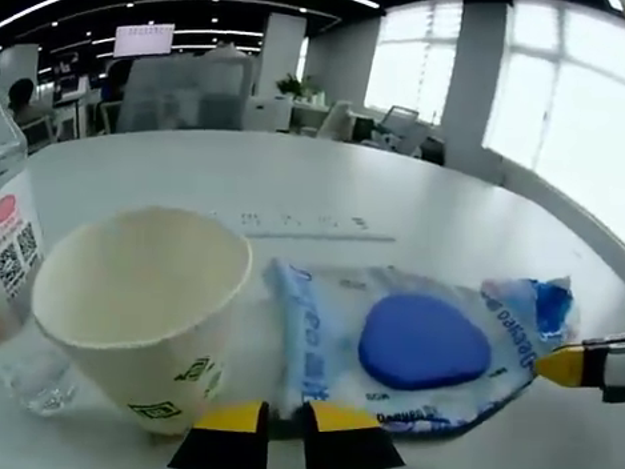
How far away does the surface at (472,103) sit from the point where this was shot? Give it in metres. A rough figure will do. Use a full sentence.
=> Relative to the camera, the surface at (472,103) sits at a depth of 2.09 m.
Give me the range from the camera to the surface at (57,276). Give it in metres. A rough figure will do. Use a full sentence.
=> The depth of the surface at (57,276) is 0.07 m.
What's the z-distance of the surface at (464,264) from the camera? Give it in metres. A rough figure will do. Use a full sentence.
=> Looking through the camera, the surface at (464,264) is about 0.26 m away.
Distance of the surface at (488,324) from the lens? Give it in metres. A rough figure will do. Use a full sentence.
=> In camera coordinates, the surface at (488,324) has a depth of 0.19 m.
